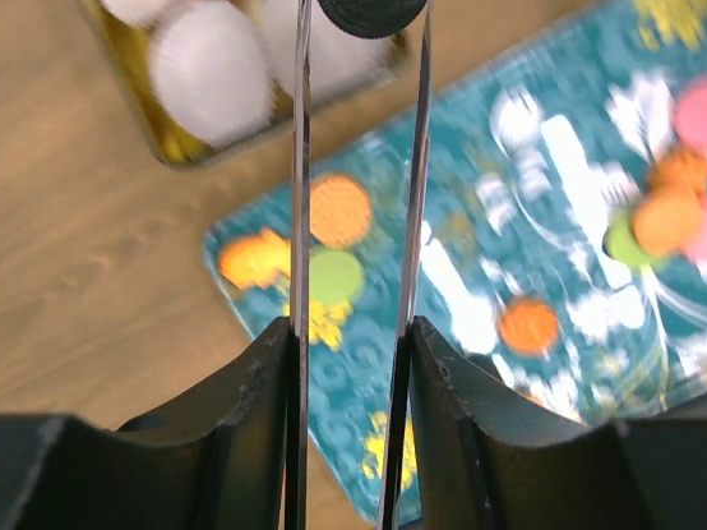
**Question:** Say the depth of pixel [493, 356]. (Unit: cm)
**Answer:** Close to 36.6 cm.

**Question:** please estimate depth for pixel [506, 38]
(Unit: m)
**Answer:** About 0.330 m from the camera.

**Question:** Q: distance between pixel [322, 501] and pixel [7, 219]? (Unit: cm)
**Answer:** Around 33.3 cm, point to point.

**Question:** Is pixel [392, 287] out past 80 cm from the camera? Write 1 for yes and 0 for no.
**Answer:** 0

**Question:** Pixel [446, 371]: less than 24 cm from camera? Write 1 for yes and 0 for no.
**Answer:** 1

